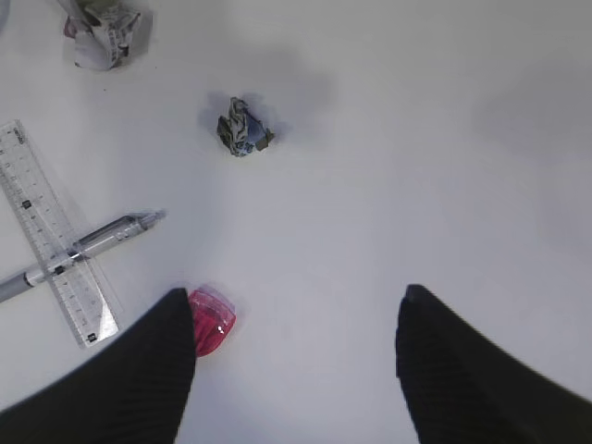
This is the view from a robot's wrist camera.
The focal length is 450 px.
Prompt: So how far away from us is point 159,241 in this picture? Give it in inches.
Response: 12.7 in

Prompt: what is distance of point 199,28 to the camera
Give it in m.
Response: 0.320 m

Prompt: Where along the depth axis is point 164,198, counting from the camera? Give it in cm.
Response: 32.1 cm

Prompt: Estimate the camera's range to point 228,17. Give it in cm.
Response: 32.1 cm

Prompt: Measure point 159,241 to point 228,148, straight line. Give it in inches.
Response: 3.2 in

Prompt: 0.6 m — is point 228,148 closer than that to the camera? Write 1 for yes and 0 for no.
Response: 1

